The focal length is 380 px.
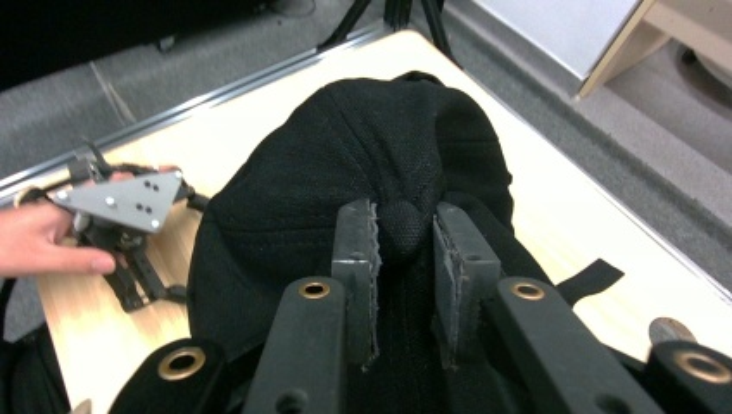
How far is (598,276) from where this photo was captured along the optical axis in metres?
0.41

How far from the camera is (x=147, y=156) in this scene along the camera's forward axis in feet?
1.54

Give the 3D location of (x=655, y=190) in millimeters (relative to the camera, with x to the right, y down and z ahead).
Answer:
(947, -53, 1217)

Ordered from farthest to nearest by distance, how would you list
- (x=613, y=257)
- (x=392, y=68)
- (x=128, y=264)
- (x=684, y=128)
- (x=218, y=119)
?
(x=684, y=128) → (x=392, y=68) → (x=218, y=119) → (x=613, y=257) → (x=128, y=264)

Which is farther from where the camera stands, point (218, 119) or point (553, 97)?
point (553, 97)

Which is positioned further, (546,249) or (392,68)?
(392,68)

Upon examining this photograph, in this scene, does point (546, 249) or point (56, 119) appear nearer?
point (546, 249)

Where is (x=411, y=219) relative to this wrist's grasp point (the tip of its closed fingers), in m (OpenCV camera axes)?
(0.004, -0.003, -0.010)

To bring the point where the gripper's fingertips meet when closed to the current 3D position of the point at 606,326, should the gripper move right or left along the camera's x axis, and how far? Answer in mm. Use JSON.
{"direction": "right", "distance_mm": 242}

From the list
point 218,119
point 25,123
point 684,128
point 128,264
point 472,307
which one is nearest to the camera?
point 472,307

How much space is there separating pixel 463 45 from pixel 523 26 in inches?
9.34

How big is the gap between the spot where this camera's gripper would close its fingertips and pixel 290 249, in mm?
38

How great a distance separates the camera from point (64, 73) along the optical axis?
136.4 centimetres

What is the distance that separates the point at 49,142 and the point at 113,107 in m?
0.22

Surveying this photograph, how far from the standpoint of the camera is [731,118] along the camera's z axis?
1.40m

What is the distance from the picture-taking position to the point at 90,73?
4.503 ft

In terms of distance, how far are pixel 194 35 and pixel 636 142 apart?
5.666 ft

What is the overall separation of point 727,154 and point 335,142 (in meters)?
1.74

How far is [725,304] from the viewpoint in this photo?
0.41 m

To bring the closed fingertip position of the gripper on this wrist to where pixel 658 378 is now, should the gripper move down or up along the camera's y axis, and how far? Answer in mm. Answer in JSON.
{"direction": "down", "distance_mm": 18}

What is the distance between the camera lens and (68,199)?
0.850 ft

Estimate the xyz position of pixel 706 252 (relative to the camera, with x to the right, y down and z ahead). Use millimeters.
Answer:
(1020, 138, 1112)

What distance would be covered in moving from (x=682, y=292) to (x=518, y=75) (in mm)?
1255

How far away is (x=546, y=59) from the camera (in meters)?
1.44

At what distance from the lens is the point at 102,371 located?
34.5 cm

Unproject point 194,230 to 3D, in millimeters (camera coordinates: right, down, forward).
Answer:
(-192, 27, 421)

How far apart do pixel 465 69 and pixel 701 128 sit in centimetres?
88.2
